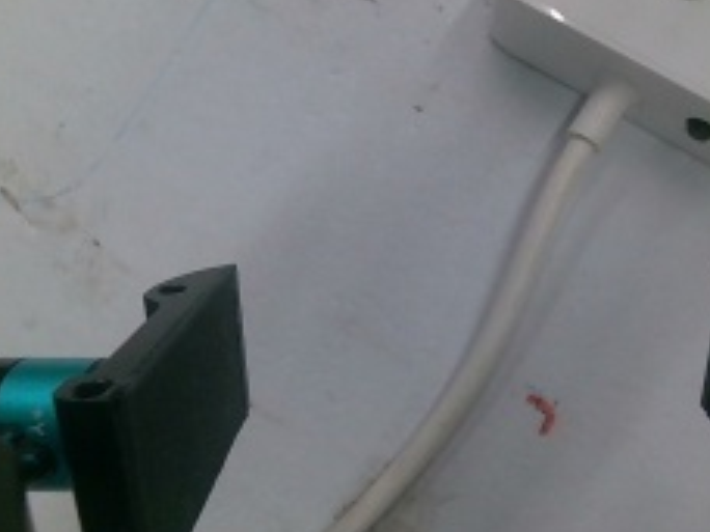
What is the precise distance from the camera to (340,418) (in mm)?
187

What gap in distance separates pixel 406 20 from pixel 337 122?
1.46 inches

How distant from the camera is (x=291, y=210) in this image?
20.1cm

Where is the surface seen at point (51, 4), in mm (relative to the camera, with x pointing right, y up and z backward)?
(-97, 84, -231)

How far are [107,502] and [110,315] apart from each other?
13.8cm

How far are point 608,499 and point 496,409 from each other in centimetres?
3.7

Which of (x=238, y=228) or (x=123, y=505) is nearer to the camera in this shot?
(x=123, y=505)

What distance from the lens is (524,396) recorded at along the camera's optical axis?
17.7 centimetres

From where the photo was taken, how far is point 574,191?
18.3cm

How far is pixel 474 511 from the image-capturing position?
0.573 ft

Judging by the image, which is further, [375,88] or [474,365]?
[375,88]

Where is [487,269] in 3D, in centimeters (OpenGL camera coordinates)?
(3.7, -0.1, -18.6)

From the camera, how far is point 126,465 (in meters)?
0.07

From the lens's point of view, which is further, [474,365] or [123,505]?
[474,365]

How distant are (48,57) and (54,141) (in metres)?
0.03

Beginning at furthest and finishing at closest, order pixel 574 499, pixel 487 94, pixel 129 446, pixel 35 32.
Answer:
1. pixel 35 32
2. pixel 487 94
3. pixel 574 499
4. pixel 129 446

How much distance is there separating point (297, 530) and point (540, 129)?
0.429 ft

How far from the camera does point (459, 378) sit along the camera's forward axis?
0.18 metres

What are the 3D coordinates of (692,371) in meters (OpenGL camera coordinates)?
(0.089, -0.028, -0.169)

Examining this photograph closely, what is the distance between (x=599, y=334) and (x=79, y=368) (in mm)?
135

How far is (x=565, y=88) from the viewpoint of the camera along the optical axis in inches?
7.50

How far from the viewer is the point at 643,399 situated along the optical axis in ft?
0.56

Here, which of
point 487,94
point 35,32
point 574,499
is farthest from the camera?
point 35,32
